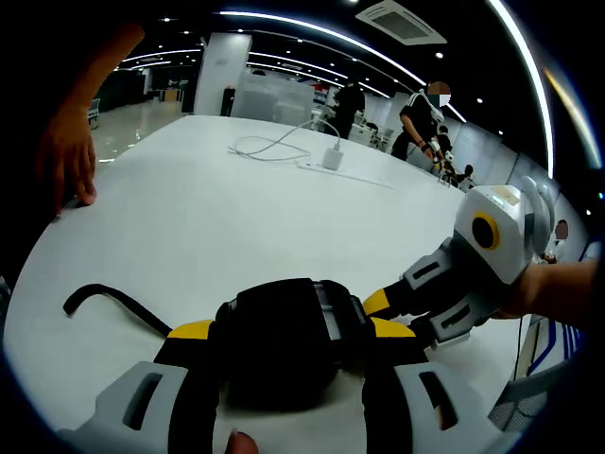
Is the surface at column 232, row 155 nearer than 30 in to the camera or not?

Yes

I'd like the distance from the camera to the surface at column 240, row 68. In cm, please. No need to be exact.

The surface at column 240, row 68 sits 319 cm from the camera.

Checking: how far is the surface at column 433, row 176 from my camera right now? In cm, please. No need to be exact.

The estimated depth of the surface at column 433, row 176 from the camera is 124 cm.

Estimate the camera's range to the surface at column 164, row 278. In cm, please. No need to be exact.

From where the picture was taken, the surface at column 164, row 278 is about 16 cm away.

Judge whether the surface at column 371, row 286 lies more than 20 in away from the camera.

No

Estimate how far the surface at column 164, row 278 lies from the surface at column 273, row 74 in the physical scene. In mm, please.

Between the surface at column 273, row 74 and the surface at column 164, row 278, the distance is 6830 mm.

